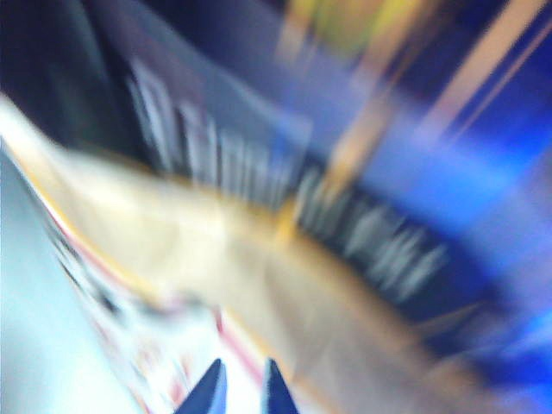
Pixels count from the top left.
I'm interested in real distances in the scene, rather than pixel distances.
Tell me how far it is between point (39, 306) and point (138, 329).
69 mm
Tell me how far it is between point (47, 276) and point (127, 329).
70 mm
Tell me how far it is between point (35, 354) and point (173, 360).
88 mm
Tell me how far into the scene point (127, 329) sits, measured from the camera.
274 mm
What's the z-distance of point (47, 276) from the camera?
281 mm
Can you tell how far point (138, 329) is from the camera?
275 mm
Camera distance of point (110, 391)?
258 mm
